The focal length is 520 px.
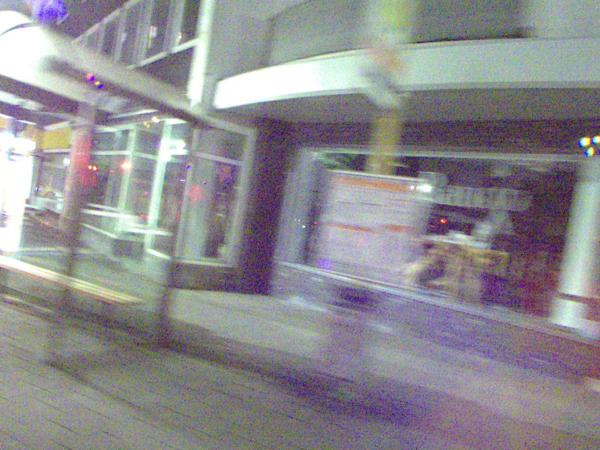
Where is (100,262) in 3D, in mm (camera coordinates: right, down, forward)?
(-4256, 767, 10809)

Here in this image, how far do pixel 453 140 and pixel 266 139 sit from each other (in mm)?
3400

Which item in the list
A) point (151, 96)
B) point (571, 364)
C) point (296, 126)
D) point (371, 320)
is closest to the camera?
point (371, 320)

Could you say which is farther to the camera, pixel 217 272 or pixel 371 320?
pixel 217 272

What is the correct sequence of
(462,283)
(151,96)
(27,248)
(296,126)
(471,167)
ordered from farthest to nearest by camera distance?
1. (471,167)
2. (27,248)
3. (296,126)
4. (462,283)
5. (151,96)

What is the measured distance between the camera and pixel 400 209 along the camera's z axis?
4482 mm

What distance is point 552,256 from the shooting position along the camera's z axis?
15.9m

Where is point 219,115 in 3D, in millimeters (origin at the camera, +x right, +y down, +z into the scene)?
(-1468, -1908, 9403)

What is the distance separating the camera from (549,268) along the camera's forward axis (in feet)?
52.3

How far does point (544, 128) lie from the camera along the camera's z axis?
691 centimetres

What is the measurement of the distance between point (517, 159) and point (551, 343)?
8.05 ft

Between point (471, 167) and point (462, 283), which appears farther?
point (471, 167)

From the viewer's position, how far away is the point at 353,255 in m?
4.63

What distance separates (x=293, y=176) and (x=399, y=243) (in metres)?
5.37

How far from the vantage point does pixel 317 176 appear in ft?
34.5

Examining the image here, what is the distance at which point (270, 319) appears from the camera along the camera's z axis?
7661 millimetres

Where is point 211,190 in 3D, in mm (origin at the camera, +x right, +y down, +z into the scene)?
(-1671, -617, 9652)

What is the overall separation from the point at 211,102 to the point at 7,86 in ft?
15.0

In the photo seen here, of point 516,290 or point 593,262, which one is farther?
point 516,290

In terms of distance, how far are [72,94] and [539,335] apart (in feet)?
20.2

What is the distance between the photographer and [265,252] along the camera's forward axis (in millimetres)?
9838

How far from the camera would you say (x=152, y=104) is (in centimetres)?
465

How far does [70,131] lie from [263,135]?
877cm
